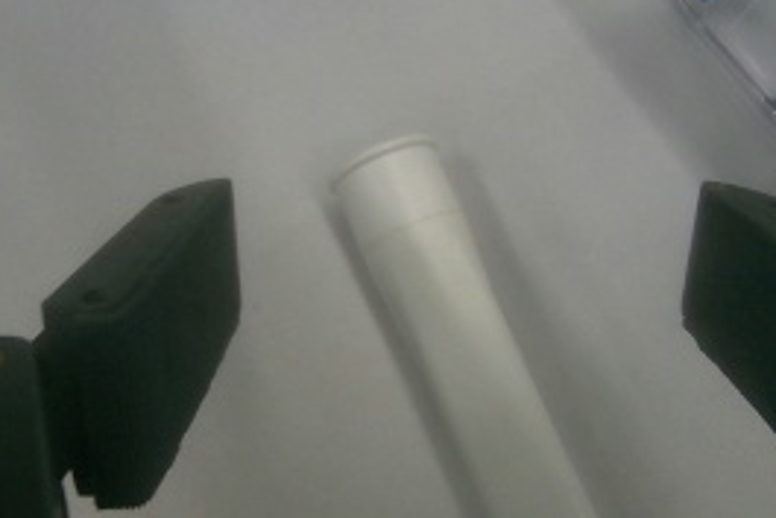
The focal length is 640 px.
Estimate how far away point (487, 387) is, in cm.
12.3
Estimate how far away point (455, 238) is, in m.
0.132
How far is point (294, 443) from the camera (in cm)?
14.1
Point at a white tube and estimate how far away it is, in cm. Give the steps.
Location: (393, 191)
Edge pixels: (418, 363), (504, 326)
Size in pixels = sqrt((504 - 418)**2 + (363 - 326)**2) = 94 px
Real size ~ 1.9 cm
Depth = focal length * real size / size in pixels = 640 * 1.9 / 94 = 12.9 cm
